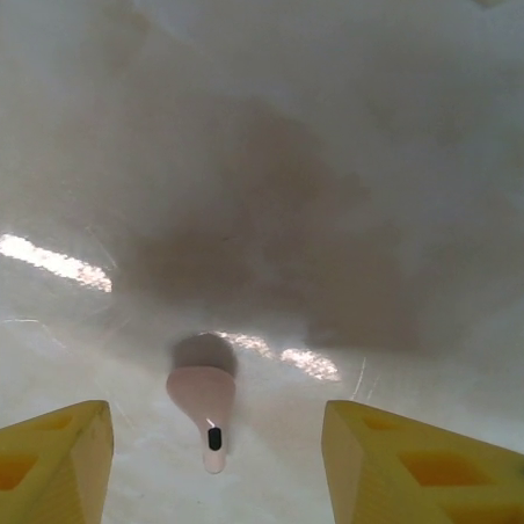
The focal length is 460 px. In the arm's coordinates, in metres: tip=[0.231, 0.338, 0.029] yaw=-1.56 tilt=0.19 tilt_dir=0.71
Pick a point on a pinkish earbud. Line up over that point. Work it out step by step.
Pinkish earbud: at (204, 399)
Where the gripper would land: (225, 380)
Offset right in the picture ≈ -0.004 m
Offset up in the picture ≈ -0.004 m
Picture right, in the arm's axes = (cos(yaw), sin(yaw)) = (cos(-1.56), sin(-1.56)) = (0.011, -1.000)
Picture up, in the arm's axes = (-sin(yaw), cos(yaw)) = (1.000, 0.011)
Move = offset right * picture right + offset up * picture up = -0.004 * (0.011, -1.000) + (-0.004) * (1.000, 0.011) = (-0.004, 0.004) m
New position = tip + move = (0.231, 0.338) + (-0.004, 0.004) = (0.227, 0.342) m
Length of the move = sqrt((-0.004)^2 + 0.004^2) = 0.006 m
Lined up before the move (within 0.02 m)? 0.006 < 0.02, so yes
